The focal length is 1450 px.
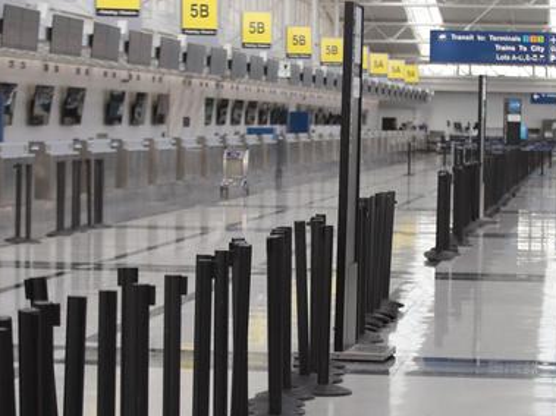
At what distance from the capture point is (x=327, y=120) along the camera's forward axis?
7565cm

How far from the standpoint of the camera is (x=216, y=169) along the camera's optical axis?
3464 centimetres

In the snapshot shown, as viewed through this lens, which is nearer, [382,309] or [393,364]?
[393,364]

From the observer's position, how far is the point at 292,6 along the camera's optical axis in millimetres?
64092

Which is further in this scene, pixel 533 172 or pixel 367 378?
pixel 533 172

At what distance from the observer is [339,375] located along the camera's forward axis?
9032 millimetres

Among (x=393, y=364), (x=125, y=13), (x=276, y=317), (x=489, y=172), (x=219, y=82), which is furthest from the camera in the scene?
(x=219, y=82)

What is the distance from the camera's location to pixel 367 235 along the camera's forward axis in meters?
10.9

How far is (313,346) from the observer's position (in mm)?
8917

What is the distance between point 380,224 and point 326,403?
3.76 metres

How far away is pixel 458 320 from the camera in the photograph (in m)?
11.7

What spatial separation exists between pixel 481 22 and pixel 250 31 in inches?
1279

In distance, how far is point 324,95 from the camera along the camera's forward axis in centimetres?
7131

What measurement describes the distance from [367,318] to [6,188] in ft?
42.7

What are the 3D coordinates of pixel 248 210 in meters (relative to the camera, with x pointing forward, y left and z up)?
(25.70, 0.52, -0.04)

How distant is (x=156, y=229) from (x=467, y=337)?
1098 centimetres

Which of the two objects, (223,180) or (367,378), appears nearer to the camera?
(367,378)

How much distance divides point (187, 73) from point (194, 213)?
1628cm

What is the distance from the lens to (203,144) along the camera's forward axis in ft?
115

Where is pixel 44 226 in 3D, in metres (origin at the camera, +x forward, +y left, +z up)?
(21.08, 3.39, -0.27)

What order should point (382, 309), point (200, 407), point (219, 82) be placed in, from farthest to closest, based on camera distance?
1. point (219, 82)
2. point (382, 309)
3. point (200, 407)

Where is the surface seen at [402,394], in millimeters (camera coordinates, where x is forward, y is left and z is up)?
(8424, -723, -1084)

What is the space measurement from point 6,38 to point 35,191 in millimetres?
3908
